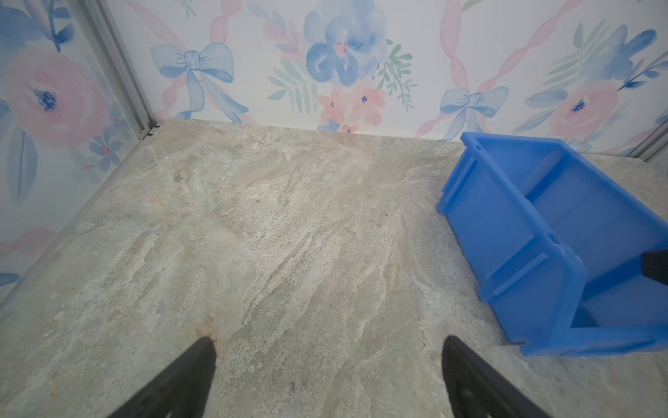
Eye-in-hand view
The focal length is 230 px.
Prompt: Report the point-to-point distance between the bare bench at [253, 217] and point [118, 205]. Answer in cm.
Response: 17.9 centimeters

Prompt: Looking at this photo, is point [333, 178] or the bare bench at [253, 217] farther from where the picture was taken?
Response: Point [333, 178]

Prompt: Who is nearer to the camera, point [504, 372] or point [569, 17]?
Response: Point [504, 372]

